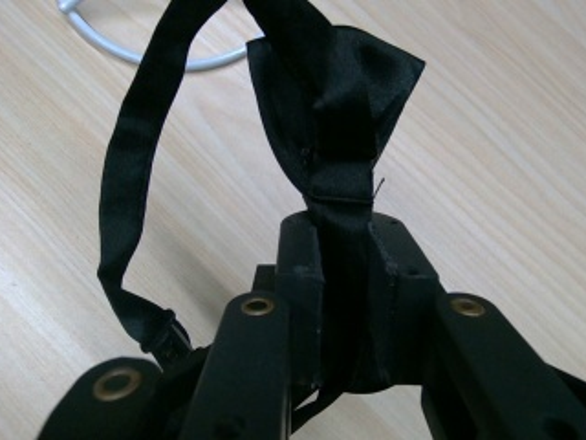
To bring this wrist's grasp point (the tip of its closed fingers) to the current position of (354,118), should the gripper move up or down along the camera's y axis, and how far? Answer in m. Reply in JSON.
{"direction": "up", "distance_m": 0.029}

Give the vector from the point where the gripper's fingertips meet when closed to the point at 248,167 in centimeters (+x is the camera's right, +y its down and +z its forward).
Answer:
(-3.6, -3.5, 10.5)

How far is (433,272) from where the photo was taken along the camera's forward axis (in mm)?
75

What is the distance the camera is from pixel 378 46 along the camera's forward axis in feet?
0.30

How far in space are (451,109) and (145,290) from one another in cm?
20.7

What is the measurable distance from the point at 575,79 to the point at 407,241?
269 mm

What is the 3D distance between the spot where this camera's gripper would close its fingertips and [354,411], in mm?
124

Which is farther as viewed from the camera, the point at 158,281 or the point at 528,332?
the point at 528,332

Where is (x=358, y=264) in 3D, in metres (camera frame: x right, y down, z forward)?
(0.015, 0.011, 0.093)

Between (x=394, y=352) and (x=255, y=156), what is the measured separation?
15.9 cm

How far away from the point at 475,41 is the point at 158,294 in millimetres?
254

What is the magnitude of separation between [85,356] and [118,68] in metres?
0.15

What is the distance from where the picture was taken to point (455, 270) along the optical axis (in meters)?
0.23

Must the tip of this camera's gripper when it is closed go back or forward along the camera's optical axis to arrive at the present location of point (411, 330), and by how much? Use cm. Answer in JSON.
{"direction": "back", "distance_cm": 3.6}

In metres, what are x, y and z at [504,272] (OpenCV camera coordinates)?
(0.124, 0.031, 0.229)

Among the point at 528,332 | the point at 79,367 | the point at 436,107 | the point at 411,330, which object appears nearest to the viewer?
the point at 411,330

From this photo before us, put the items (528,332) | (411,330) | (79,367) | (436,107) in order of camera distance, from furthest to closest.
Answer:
(436,107), (528,332), (79,367), (411,330)

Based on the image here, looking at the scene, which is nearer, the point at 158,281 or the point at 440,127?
the point at 158,281

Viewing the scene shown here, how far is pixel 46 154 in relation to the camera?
20.2 cm

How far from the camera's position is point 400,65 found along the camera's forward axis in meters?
0.09

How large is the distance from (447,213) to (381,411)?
0.12 m

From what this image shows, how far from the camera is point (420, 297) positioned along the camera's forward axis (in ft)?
0.24

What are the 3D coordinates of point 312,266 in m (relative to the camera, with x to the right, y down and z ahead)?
(0.004, 0.009, 0.078)

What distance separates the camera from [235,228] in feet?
0.69

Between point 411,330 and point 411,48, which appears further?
point 411,48

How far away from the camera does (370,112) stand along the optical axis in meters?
0.09

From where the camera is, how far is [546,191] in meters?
0.24
